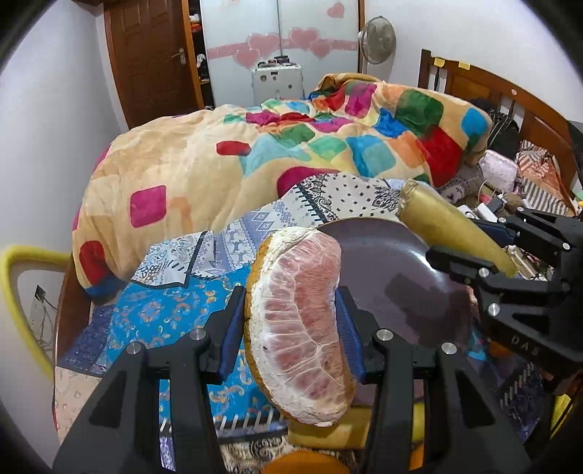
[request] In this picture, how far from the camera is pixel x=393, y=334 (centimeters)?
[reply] 7.3cm.
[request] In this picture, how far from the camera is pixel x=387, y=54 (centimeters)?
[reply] 117.2cm.
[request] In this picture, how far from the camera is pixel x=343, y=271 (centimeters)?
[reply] 21.4cm.
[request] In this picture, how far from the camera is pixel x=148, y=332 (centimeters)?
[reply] 18.1cm.
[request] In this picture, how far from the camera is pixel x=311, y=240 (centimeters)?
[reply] 12.6cm.
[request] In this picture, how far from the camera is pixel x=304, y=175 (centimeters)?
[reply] 36.5cm.
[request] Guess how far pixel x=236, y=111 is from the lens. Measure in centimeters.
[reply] 72.8cm.
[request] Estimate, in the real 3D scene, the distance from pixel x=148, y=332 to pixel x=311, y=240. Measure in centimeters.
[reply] 19.4cm.
